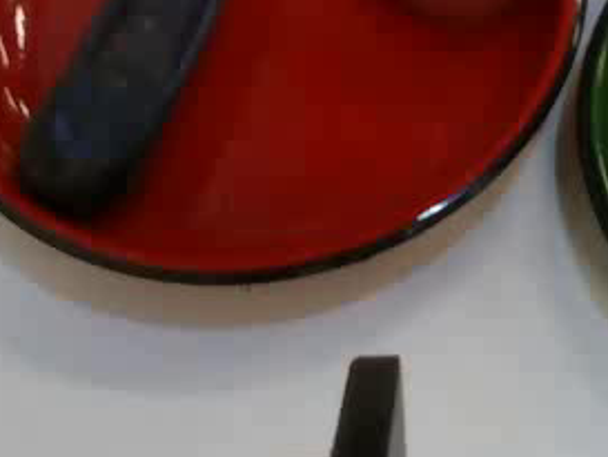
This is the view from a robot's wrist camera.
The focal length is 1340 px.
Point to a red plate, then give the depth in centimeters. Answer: (295, 183), 48 cm
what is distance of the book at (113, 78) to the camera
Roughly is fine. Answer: not in the image
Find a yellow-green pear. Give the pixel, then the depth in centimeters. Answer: not in the image
